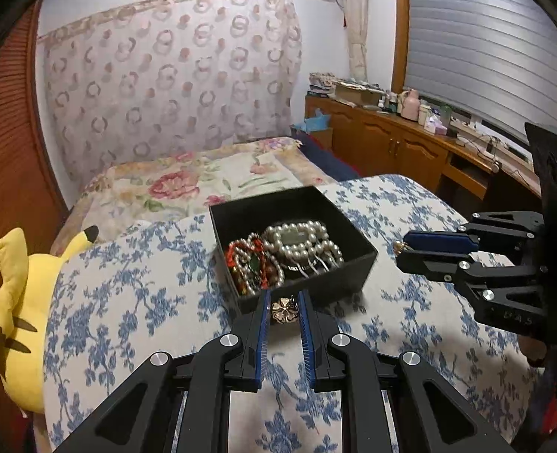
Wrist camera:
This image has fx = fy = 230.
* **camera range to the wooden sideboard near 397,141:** 131.2 cm.
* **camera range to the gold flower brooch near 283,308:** 12.7 cm.
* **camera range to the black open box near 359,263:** 18.5 cm.
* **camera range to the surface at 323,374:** 6.4 cm.
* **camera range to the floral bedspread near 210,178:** 104.1 cm.
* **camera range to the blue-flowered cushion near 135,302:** 20.5 cm.
